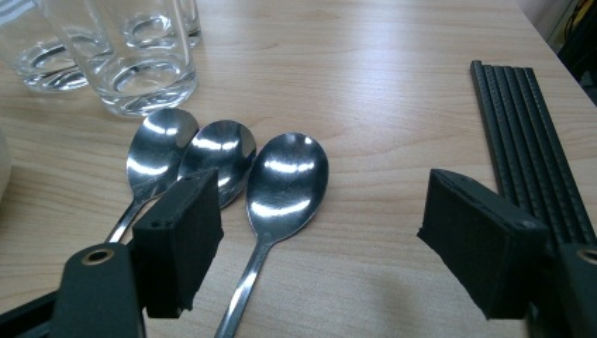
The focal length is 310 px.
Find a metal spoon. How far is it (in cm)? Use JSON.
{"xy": [223, 147], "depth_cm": 14.2}
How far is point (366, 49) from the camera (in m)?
0.24
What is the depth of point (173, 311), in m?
0.07
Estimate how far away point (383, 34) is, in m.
0.26
